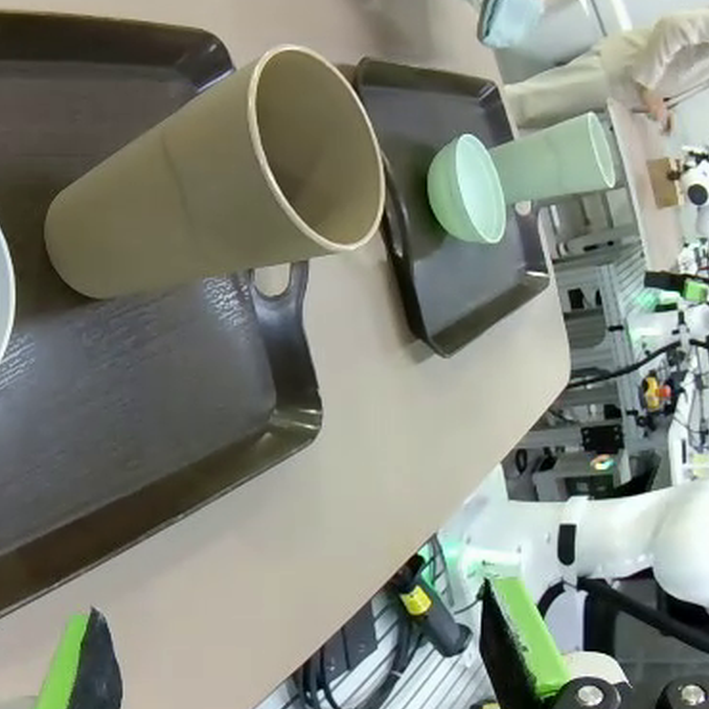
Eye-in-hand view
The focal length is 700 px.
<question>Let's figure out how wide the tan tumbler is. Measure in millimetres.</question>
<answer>79 mm.</answer>
